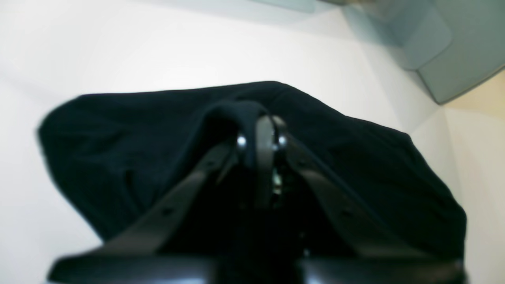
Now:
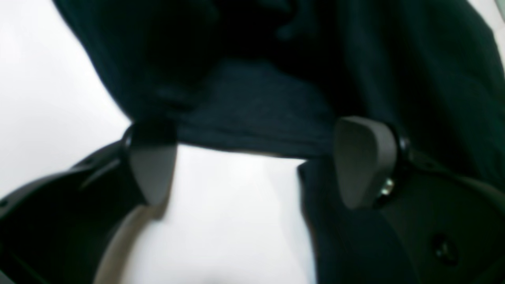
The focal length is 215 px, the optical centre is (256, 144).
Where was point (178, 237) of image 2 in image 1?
out of view
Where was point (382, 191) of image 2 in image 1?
out of view
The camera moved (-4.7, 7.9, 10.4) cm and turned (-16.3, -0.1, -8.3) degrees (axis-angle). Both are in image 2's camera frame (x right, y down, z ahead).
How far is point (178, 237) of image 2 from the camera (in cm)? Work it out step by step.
Same point in image 1: out of view, so can't triangulate
Depth by eye ≈ 11.5 cm
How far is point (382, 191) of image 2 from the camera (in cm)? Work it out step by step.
Same point in image 1: out of view, so can't triangulate
Depth by eye ≈ 7.0 cm
